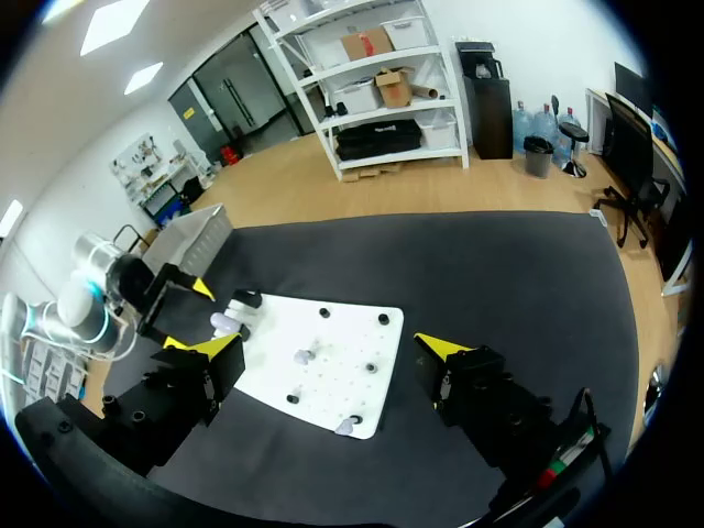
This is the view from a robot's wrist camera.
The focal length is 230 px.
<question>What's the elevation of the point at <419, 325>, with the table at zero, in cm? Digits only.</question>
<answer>0.0</answer>
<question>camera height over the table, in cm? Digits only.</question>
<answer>26.2</answer>
